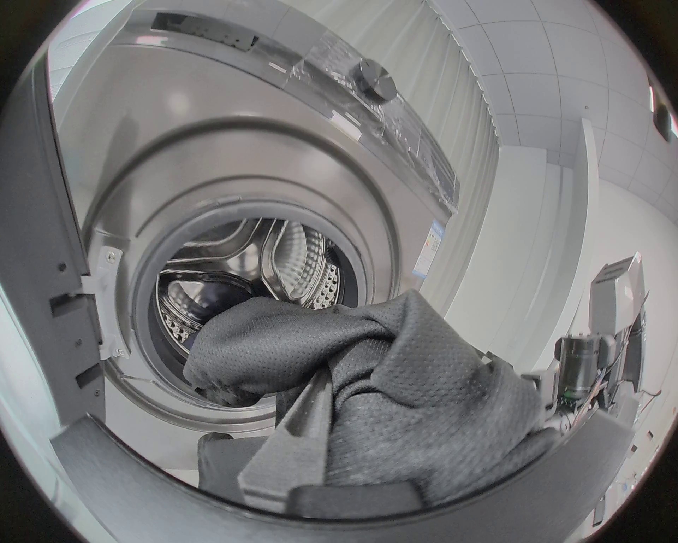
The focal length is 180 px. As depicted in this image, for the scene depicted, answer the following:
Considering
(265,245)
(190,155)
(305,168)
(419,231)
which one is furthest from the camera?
(265,245)

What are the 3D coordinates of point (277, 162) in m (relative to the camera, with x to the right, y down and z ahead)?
(-0.060, -0.106, 0.158)

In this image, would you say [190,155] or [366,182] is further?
[366,182]

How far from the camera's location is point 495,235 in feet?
6.027

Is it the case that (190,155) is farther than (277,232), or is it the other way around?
(277,232)

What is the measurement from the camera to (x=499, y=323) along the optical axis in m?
1.711

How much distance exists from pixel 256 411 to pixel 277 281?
33.1cm

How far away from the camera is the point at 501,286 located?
174.2 centimetres

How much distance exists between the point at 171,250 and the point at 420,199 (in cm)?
32.7

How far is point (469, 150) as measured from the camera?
1.296 m

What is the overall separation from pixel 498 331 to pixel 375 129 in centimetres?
257.5

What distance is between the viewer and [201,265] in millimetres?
381

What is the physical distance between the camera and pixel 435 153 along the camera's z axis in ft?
0.832

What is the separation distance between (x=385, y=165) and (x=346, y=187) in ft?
0.202

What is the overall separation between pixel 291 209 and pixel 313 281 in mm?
443

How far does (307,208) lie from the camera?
18.6 centimetres

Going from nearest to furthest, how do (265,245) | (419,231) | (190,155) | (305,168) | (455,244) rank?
(190,155) < (305,168) < (419,231) < (265,245) < (455,244)

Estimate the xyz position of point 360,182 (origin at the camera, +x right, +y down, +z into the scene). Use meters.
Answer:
(0.027, -0.109, 0.211)

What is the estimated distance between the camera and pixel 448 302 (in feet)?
6.889

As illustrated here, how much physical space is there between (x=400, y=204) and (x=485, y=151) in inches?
94.57

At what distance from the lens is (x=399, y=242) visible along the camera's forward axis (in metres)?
0.276

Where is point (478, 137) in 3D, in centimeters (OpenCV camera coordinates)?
(145.4, -139.1, 134.2)

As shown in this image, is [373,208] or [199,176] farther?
[373,208]
